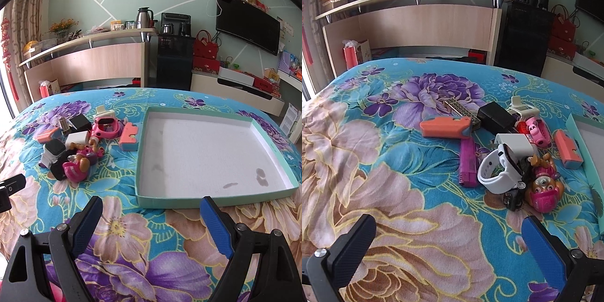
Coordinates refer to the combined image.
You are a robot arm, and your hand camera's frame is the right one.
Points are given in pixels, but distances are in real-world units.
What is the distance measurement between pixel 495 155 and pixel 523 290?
0.527ft

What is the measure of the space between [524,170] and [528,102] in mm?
215

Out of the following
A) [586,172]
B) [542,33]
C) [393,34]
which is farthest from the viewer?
[393,34]

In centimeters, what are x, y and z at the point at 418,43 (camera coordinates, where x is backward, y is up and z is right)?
(-131.8, 96.0, -29.1)

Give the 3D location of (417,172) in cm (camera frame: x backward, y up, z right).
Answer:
(-20.6, -2.5, -4.3)

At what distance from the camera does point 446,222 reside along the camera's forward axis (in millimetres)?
165

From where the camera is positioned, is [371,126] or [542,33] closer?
[371,126]

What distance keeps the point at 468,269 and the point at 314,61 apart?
1.62 metres

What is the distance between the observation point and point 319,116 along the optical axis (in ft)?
0.86

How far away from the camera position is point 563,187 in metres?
0.17

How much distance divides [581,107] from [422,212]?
0.46 meters

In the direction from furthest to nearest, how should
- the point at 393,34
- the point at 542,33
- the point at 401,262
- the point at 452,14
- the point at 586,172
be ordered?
the point at 393,34
the point at 452,14
the point at 542,33
the point at 586,172
the point at 401,262

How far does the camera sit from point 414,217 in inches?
6.65

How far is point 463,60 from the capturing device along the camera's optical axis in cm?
101.6

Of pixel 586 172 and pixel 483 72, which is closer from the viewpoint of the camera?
pixel 586 172

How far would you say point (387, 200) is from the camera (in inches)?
7.03

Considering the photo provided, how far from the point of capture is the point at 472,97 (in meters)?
0.34

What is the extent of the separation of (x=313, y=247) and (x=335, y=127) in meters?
0.20

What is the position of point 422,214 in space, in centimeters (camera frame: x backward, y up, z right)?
(-17.1, -6.5, -3.2)

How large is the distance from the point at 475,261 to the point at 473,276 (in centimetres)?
1.5

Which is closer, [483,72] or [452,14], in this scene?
[483,72]

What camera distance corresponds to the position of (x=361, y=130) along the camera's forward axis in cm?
25.2

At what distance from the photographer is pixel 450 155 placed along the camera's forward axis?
228 millimetres
